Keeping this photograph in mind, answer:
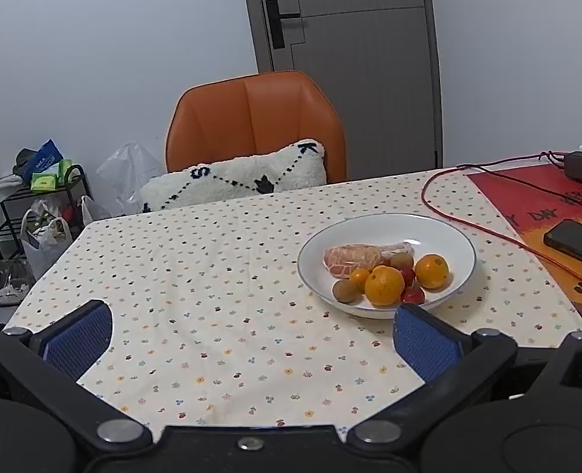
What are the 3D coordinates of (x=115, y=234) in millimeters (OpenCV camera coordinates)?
(-312, -1, 743)

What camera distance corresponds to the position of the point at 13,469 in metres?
0.043

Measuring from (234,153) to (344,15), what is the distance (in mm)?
1147

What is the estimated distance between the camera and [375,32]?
193.6cm

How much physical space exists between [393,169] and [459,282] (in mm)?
1901

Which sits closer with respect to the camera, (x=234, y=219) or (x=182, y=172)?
(x=234, y=219)

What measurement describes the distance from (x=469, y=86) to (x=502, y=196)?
1241 mm

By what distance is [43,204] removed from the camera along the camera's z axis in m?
2.003

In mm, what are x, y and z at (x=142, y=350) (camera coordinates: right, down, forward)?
(-163, 130, 460)

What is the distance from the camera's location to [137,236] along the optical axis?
2.379 ft

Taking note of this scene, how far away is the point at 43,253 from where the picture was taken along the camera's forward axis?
5.996ft

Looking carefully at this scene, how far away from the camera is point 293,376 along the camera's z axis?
15.66 inches

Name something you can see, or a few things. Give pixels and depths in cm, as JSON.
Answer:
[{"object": "round white bowl", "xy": [462, 250], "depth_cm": 49.8}, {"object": "fruits", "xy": [386, 277], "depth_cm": 45.8}]

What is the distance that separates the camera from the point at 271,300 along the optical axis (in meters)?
0.521

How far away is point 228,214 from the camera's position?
75.5 cm

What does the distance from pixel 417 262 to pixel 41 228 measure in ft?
6.340

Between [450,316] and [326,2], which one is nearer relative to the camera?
[450,316]
